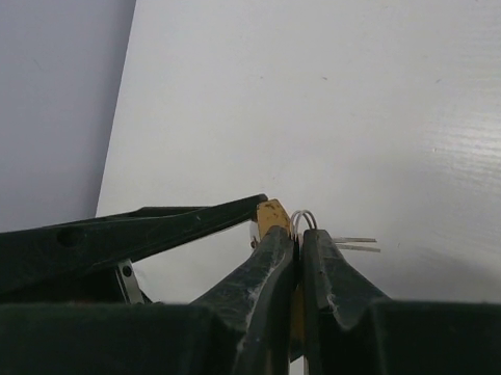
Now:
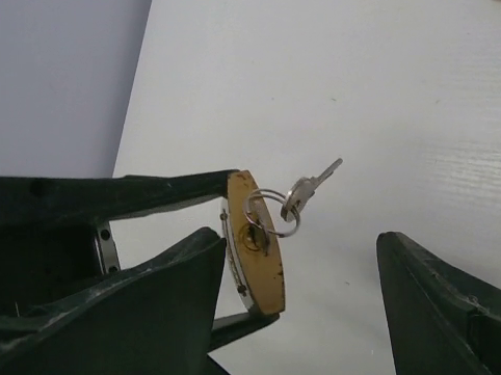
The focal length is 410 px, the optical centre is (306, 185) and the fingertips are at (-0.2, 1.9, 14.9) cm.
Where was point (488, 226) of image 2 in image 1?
[492, 227]
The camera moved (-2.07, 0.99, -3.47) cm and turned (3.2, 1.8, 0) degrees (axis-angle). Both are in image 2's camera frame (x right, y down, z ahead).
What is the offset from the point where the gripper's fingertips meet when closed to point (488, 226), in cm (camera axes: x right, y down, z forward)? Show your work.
In image 1: (492, 227)
Lens distortion: small
Corrected for the turn = (492, 227) rotated by (-3.2, -1.8, 0) degrees = (478, 250)
Disparity in y = 250 - 226 = 24 px
Pixels from centre = 250 - 185 = 65 px
Depth = (focal length · move down - pixels from centre · move ahead) / disparity = (410 · 0.99 - 65 · (-3.47)) / 24 = (405.9 - (-225.55)) / 24 = 631.45 / 24 = 26.3 cm
Right of the camera = (x - centre x) · depth / focal length = (488 - 306) · 26.3 / 410 = 11.7 cm
Down from the camera = (y - centre y) · depth / focal length = (226 - 185) · 26.3 / 410 = 2.6 cm
Offset = (right, down, depth) - fingertips = (11.7, 2.6, 26.3) - (-0.2, 1.9, 14.9) = (11.9, 0.7, 11.4) cm
Between the fingers? no
